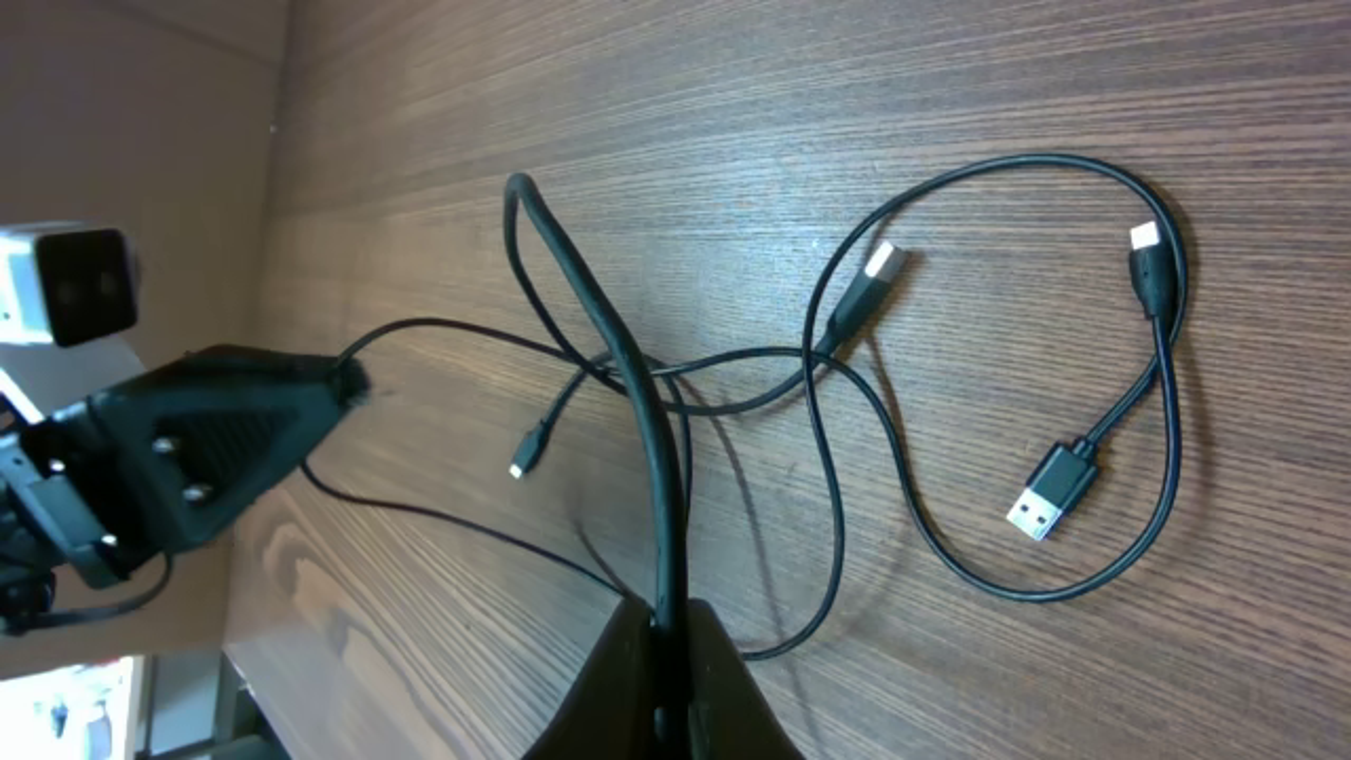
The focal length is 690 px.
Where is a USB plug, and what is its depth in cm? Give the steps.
Pixel: (1062, 478)
Edge pixels: (1023, 532), (1088, 443)
Apparent size = sqrt((1088 - 1023)^2 + (532 - 443)^2) = 110 px
True size: about 3.4 cm
Distance = focal length * true size / apparent size = 690 * 3.4 / 110 = 21.3 cm
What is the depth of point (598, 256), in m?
0.368
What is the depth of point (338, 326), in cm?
60.4
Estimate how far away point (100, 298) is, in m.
0.261
